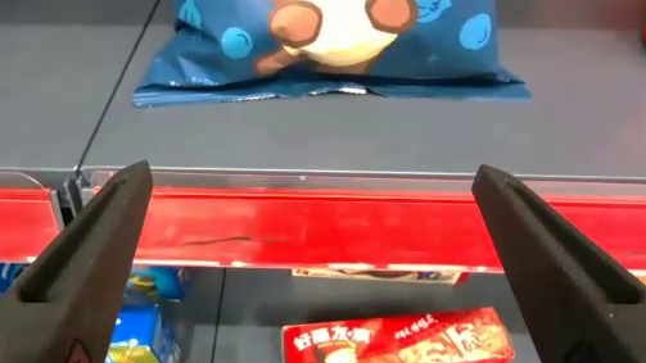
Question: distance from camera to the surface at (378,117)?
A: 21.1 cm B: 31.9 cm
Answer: A

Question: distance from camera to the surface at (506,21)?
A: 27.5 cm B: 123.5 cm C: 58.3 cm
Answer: A

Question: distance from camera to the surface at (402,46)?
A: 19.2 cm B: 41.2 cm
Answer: A

